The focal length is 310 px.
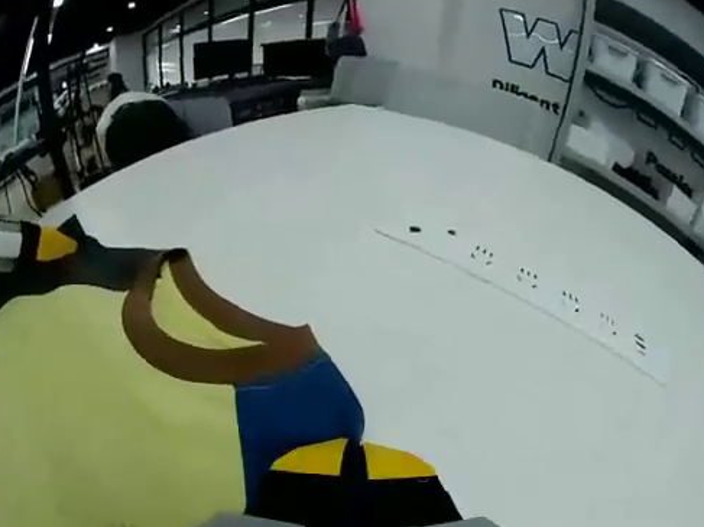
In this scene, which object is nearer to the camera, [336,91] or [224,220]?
[224,220]

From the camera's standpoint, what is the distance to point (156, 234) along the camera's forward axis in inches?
9.11

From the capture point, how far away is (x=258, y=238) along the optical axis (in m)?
0.228

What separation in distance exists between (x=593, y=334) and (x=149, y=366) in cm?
28.9

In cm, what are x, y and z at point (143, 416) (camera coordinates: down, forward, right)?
(6.5, 10.0, -9.4)

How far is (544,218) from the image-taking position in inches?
12.46

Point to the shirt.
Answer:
(86,419)

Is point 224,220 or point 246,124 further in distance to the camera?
point 246,124

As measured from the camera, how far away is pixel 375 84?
1.839 meters

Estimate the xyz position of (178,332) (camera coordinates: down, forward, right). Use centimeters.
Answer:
(3.4, 14.0, -9.2)

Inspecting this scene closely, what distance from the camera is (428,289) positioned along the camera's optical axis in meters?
0.195

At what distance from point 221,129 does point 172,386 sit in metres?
2.026

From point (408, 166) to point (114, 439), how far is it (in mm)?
405

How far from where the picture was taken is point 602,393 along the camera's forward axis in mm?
132

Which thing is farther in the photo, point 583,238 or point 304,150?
point 304,150

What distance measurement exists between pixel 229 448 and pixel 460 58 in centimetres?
255.4

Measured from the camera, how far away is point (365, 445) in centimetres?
9.5

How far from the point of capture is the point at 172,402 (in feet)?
0.356
